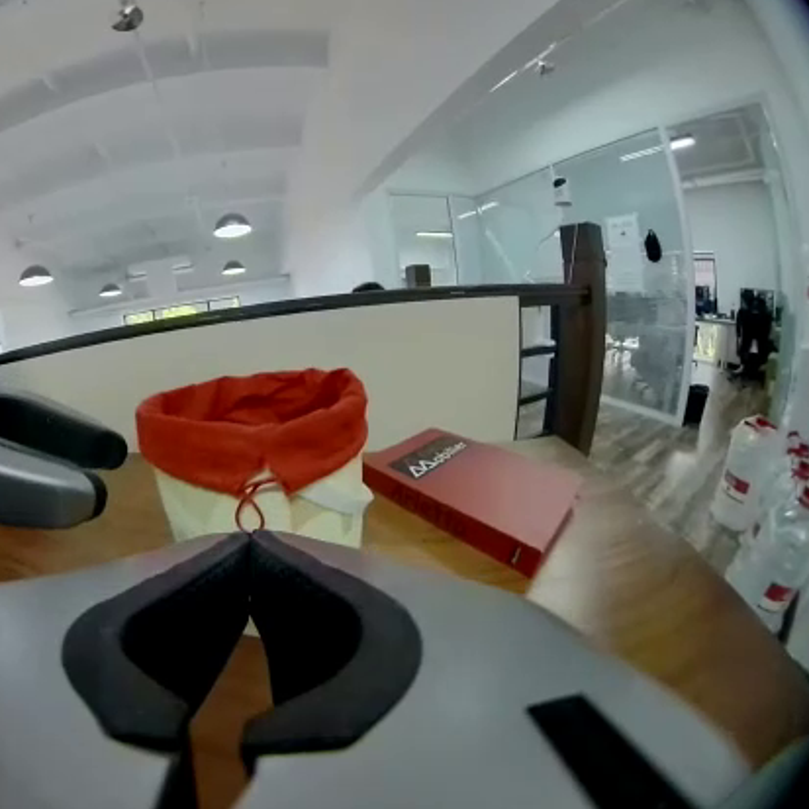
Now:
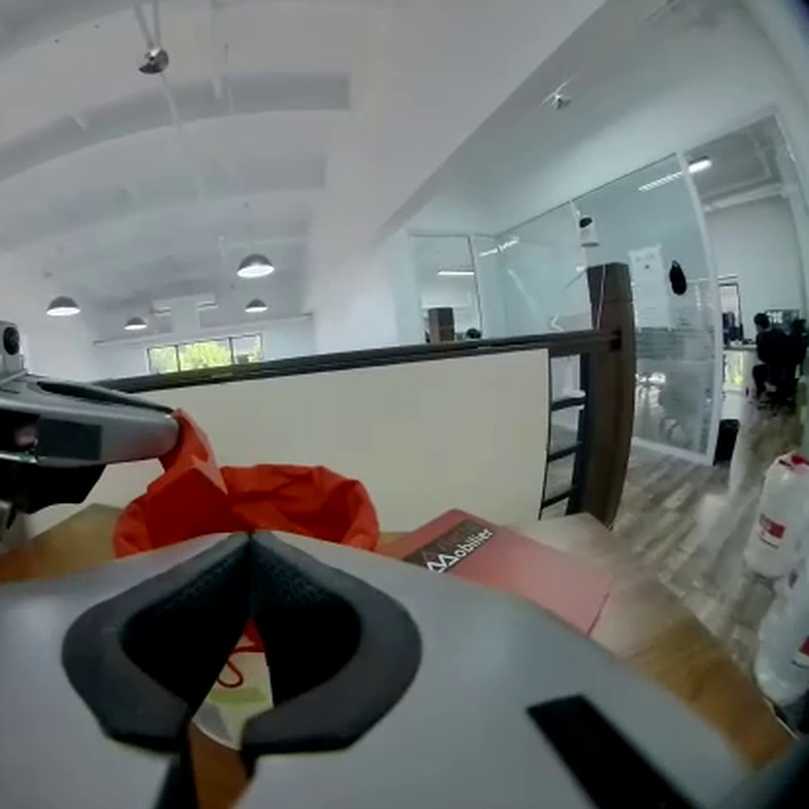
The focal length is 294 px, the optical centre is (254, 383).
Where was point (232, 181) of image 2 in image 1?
[206, 139]
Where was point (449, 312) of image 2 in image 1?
[426, 269]
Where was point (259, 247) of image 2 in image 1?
[235, 207]
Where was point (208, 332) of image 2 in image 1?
[185, 295]
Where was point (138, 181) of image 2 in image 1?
[109, 141]
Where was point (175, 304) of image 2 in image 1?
[150, 268]
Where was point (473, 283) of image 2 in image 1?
[450, 244]
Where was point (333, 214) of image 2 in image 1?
[311, 173]
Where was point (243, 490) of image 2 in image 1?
[242, 396]
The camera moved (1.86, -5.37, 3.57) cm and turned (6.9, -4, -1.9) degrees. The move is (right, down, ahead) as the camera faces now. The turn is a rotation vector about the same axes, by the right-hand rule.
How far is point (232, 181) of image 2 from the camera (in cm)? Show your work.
Same point in image 1: (206, 139)
Lens distortion: too large to triangulate
Depth by eye ≈ 337.0 cm
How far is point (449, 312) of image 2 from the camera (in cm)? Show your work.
Same point in image 1: (426, 269)
Lens distortion: too large to triangulate
Depth by eye ≈ 204.0 cm
